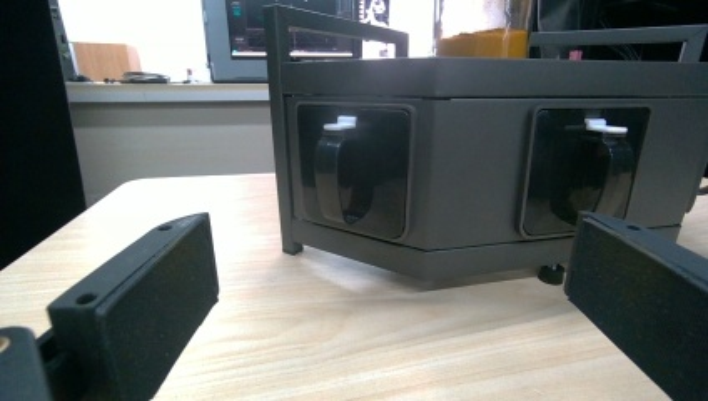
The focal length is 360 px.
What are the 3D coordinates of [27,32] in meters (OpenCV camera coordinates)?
(-0.934, -0.483, 1.034)

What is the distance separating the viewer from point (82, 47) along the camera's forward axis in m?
3.056

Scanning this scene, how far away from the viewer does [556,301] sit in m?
0.269

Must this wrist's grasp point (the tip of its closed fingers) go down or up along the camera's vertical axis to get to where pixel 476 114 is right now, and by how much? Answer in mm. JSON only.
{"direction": "up", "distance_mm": 65}

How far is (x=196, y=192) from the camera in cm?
52.5

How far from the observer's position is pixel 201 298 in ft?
0.300

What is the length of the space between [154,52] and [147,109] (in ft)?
7.757

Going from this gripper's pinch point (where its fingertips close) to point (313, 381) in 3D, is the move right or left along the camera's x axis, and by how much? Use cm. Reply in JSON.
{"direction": "left", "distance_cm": 3.2}

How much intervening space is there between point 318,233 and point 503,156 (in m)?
0.161

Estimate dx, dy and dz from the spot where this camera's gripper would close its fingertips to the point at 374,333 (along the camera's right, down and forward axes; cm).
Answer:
(0.4, 7.8, 12.2)

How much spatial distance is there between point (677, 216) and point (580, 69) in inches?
6.49

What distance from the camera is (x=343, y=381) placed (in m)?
0.195

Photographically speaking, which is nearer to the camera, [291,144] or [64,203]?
[291,144]

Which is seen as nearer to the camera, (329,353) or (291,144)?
(329,353)

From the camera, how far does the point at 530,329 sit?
0.238 m

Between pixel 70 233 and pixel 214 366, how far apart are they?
28.7cm

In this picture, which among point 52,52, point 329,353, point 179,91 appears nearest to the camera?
point 329,353

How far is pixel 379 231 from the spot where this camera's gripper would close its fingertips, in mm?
166

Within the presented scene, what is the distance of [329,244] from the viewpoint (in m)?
0.311

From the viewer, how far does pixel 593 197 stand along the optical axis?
0.242 metres

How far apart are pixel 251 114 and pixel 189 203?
1.126 meters

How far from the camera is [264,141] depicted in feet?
5.169

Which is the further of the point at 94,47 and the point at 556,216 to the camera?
the point at 94,47

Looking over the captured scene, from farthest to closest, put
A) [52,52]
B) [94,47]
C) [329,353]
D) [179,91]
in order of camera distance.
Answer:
[94,47]
[179,91]
[52,52]
[329,353]

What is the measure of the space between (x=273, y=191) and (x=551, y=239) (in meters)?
0.386

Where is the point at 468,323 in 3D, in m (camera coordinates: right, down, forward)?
(0.077, 0.083, 0.245)

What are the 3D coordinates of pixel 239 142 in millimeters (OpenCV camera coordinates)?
(-490, -250, 1555)
